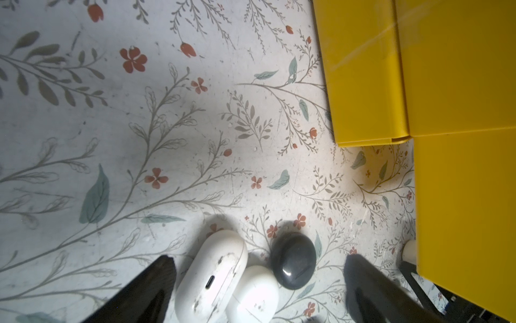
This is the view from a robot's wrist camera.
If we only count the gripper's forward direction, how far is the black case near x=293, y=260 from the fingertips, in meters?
0.049 m or so.
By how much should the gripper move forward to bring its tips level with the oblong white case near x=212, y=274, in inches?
Still 0.8 in.
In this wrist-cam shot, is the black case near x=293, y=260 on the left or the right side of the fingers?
Easy: right.
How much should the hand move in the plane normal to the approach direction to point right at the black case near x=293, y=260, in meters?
It's 0.033 m right and 0.064 m down in the gripper's frame.
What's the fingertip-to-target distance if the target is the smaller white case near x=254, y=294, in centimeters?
The smaller white case near x=254, y=294 is 7.5 cm away.
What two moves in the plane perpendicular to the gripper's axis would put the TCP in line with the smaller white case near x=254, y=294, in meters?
Go 0.002 m left and 0.070 m down.
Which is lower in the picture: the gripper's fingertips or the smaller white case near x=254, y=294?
In the picture, the smaller white case near x=254, y=294 appears lower than the gripper's fingertips.
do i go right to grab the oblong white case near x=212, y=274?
No.
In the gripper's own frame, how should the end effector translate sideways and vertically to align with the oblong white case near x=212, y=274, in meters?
You'd move 0.033 m left and 0.038 m down.
